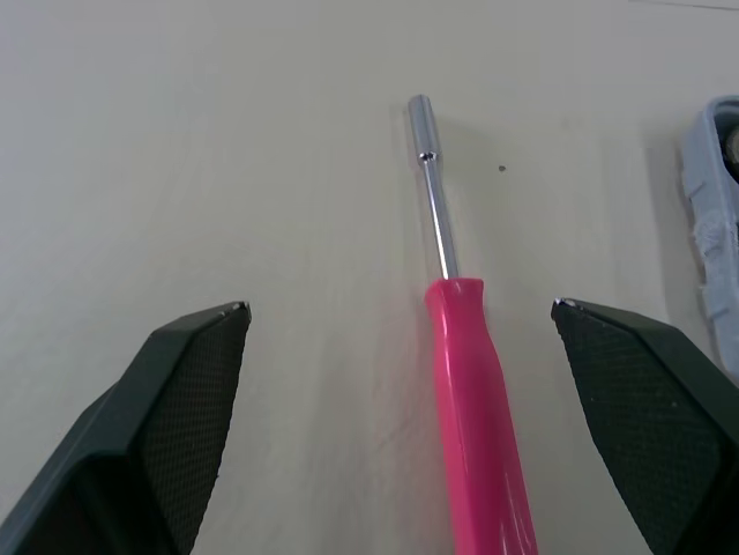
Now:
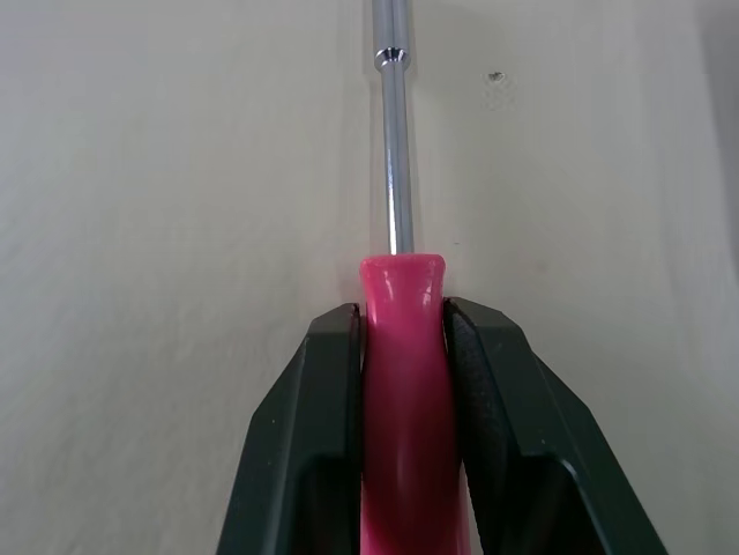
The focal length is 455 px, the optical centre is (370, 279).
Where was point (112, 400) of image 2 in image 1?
[259, 354]
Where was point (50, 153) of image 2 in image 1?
[223, 196]
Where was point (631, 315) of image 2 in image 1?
hidden
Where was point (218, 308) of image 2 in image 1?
[330, 302]
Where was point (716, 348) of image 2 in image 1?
hidden
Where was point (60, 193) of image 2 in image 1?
[229, 221]
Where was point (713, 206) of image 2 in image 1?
[671, 266]
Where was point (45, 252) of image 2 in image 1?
[218, 258]
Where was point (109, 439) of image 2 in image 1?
[256, 379]
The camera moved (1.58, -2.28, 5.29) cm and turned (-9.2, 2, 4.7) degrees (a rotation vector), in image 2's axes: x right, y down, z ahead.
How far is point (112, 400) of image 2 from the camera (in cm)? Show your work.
In image 1: (259, 354)
Lens distortion: small
Corrected for the turn = (259, 354) rotated by (9.2, -2, -4.7) degrees = (247, 290)
Disparity in x = 247 - 112 = 135 px
Pixels from centre = 247 - 370 = -123 px
Depth = (focal length · move right - pixels from centre · move ahead) / disparity = (455 · 1.58 - (-123) · 5.29) / 135 = (718.9 - (-650.67)) / 135 = 1369.57 / 135 = 10.1 cm
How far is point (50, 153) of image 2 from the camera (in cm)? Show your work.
In image 1: (223, 196)
Lens distortion: small
Corrected for the turn = (223, 196) rotated by (9.2, -2, -4.7) degrees = (189, 130)
Disparity in x = 189 - 50 = 139 px
Pixels from centre = 189 - 370 = -181 px
Depth = (focal length · move right - pixels from centre · move ahead) / disparity = (455 · 1.58 - (-181) · 5.29) / 139 = (718.9 - (-957.49)) / 139 = 1676.39 / 139 = 12.1 cm
